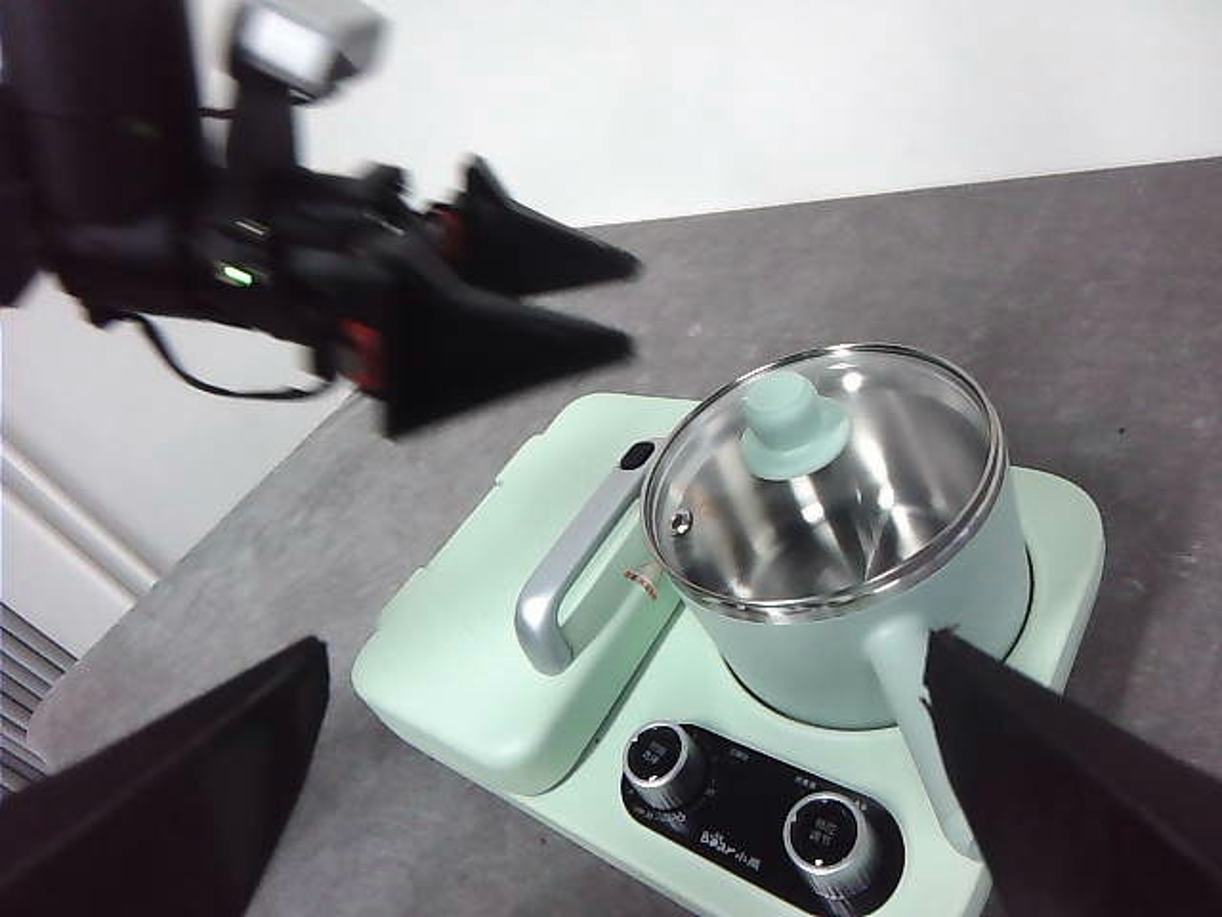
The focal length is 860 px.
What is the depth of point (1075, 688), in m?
0.404
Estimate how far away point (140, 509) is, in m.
1.433
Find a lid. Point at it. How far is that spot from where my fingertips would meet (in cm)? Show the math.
Where the fingertips would meet: at (633, 662), depth ≈ 12.3 cm
Lid: at (825, 482), depth ≈ 35.8 cm
Ahead = object depth - fingertip depth = 35.8 - 12.3 = 23.5 cm
Right of the fingertips ≈ 8.2 cm
Down from the fingertips ≈ -1.9 cm
Total distance = sqrt(ahead^2 + right^2 + down^2) = sqrt(23.5^2 + 8.2^2 + (-1.9)^2) = 25.0 cm
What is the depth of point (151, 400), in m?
1.387
